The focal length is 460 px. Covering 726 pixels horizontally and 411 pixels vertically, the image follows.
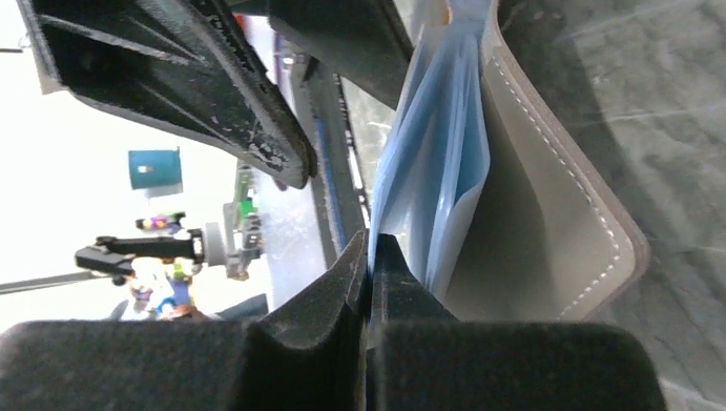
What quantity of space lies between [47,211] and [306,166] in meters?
3.055

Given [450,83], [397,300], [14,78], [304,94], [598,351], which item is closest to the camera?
[598,351]

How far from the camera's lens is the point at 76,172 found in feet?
8.923

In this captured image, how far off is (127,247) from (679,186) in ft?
3.465

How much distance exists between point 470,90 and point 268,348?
0.298 feet

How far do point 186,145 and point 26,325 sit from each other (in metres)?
2.970

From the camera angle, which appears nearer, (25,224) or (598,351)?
(598,351)

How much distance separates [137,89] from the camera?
14.0cm

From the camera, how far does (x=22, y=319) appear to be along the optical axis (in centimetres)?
250.3

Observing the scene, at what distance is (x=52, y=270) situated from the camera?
2.581 metres

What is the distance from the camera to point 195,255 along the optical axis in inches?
43.52

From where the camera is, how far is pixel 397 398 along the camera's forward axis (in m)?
0.030

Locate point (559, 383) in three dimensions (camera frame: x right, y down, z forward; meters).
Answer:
(0.013, 0.012, 0.030)

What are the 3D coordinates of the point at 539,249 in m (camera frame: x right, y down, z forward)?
(0.046, 0.012, 0.117)

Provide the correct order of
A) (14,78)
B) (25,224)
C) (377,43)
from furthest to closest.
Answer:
1. (14,78)
2. (25,224)
3. (377,43)

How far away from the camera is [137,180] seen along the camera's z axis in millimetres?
2685

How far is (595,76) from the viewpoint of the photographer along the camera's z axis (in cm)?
13.5

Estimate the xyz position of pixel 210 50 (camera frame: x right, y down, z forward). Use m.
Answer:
(-0.038, -0.039, 0.115)

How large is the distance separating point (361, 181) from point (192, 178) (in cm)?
262.3

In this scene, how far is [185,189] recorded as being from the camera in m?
2.734

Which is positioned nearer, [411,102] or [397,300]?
[397,300]

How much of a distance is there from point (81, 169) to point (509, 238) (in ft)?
10.180

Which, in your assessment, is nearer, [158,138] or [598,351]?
[598,351]
